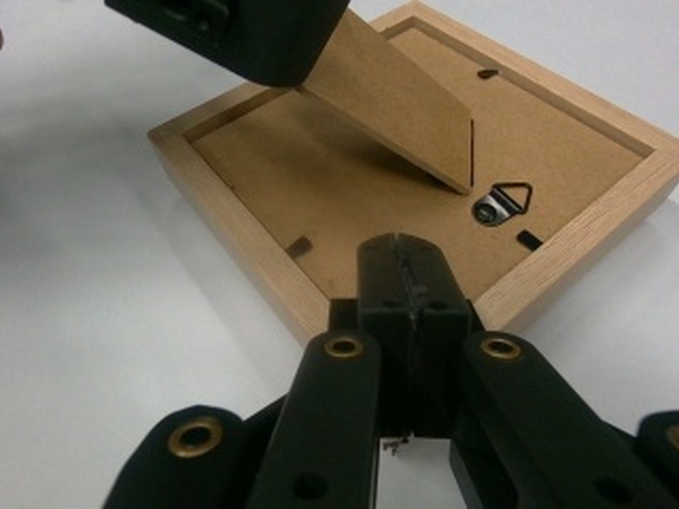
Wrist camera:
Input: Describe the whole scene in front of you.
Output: A light wooden picture frame lies face down on a white surface, showing its brown backing board with a raised stand flap, a metal triangular hanger and small dark tabs. My black gripper, with brass-coloured rings at its joints, reaches in from the bottom with its fingers together. Another black object extends in from the top, next to the flap.
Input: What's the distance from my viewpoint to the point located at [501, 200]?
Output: 12.8 cm.
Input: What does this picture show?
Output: It shows the back of a wooden picture frame on a white surface, with my black gripper in front of it and another dark object near its stand flap.
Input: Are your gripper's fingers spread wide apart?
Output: No, the fingers are closed together.
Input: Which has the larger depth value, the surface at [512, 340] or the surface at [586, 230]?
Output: The surface at [586, 230].
